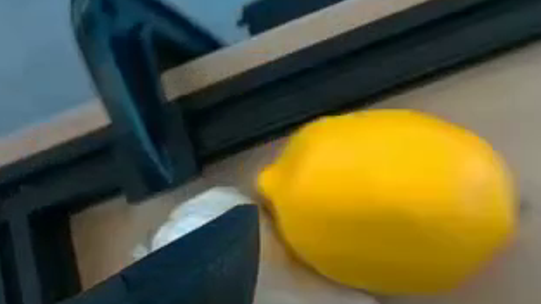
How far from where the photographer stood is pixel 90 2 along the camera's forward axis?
0.611 feet

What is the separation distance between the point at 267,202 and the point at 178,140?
3.7cm

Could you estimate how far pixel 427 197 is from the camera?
0.140 m

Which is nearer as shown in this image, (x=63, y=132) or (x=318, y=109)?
(x=318, y=109)

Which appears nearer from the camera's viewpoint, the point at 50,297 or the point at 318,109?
the point at 318,109

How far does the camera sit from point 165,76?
0.194 metres

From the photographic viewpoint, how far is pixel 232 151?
193mm

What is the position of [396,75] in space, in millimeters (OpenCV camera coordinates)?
(39, -24, 169)

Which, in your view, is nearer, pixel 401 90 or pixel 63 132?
pixel 401 90

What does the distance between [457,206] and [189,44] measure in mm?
111

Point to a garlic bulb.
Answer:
[190, 225]

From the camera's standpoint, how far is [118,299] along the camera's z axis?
7.1cm

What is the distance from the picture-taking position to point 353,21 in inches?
7.01

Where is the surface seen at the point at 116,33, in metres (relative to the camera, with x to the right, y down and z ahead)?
(-0.047, -0.038, 0.185)

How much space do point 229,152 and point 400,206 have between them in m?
0.071

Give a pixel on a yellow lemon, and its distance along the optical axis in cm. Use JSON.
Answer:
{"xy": [389, 199], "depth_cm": 14.2}

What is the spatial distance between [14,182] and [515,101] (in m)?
0.169

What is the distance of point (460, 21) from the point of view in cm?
16.5

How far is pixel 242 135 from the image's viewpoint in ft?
0.603
